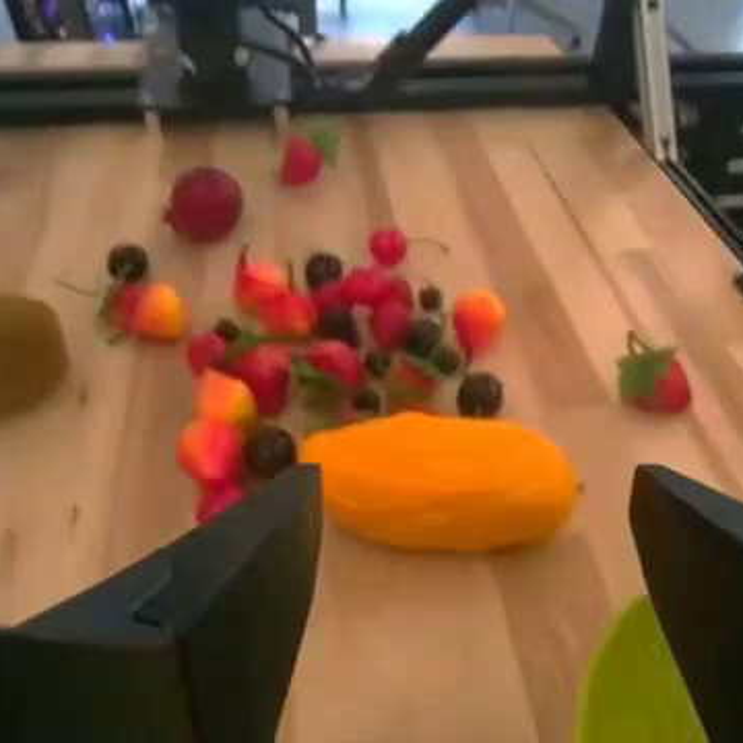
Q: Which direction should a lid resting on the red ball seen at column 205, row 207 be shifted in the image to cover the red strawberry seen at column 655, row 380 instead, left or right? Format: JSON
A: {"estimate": "right"}
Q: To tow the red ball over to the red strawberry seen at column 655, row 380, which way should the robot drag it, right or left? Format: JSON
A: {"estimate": "right"}
